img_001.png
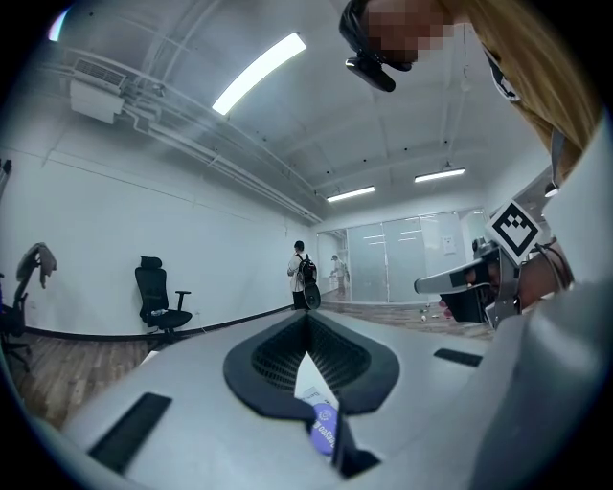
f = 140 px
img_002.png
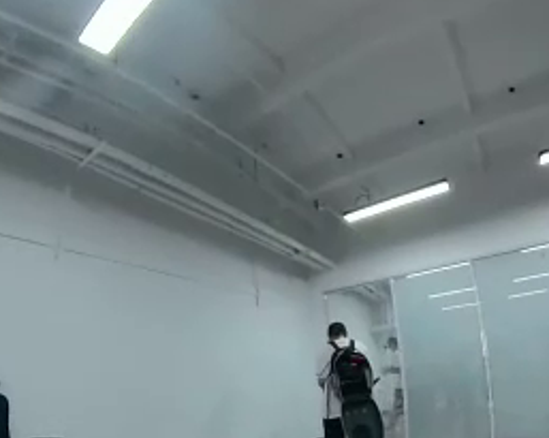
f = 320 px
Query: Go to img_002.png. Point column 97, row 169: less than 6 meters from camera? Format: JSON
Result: {"answer": true}
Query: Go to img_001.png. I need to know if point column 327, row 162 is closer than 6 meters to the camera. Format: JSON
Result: {"answer": true}
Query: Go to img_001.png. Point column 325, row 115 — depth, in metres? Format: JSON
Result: {"answer_m": 2.07}
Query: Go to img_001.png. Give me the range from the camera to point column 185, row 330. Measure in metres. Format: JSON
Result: {"answer_m": 1.56}
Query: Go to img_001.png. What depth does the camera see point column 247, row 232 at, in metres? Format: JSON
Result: {"answer_m": 2.82}
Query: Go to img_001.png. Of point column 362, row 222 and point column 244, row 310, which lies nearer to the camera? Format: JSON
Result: {"answer": "point column 244, row 310"}
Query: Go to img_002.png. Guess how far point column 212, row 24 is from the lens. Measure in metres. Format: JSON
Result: {"answer_m": 2.47}
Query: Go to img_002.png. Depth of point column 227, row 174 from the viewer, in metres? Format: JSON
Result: {"answer_m": 3.81}
